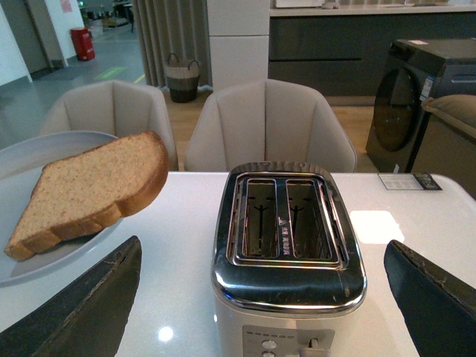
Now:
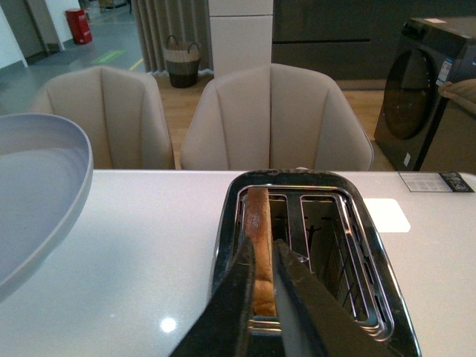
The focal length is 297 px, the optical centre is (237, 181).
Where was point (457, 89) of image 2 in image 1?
[437, 104]
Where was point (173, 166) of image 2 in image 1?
[178, 169]
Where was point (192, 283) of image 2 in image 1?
[196, 262]
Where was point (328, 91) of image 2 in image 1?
[316, 103]
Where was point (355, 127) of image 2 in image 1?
[340, 135]
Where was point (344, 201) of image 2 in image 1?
[320, 184]
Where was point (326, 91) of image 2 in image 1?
[315, 103]
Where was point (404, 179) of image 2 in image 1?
[383, 179]
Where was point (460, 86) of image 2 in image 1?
[441, 101]
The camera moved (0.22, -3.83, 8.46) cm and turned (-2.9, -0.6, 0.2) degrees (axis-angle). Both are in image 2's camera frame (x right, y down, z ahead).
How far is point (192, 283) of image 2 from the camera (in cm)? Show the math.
Match in image 1: (196, 262)
Lens distortion: small
Corrected for the turn = (196, 262) rotated by (2.9, 0.6, -0.2) degrees = (200, 246)
Shift in y = 246 − 283 = -37 px
Pixels from centre = 246 − 181 = 65 px
Depth = (focal length × move down − pixels from centre × move ahead) ÷ shift = (297 × (-3.83) − 65 × 8.46) ÷ (-37) = (-1137.51 − 549.9) ÷ (-37) = -1687.41 ÷ (-37) = 45.6 cm
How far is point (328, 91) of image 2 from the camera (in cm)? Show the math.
Match in image 1: (316, 103)
Lens distortion: small
Corrected for the turn = (316, 103) rotated by (2.9, 0.6, -0.2) degrees = (320, 86)
Shift in x = 320 − 328 = -8 px, too small to triangulate
Depth by eye ≈ 79.5 cm
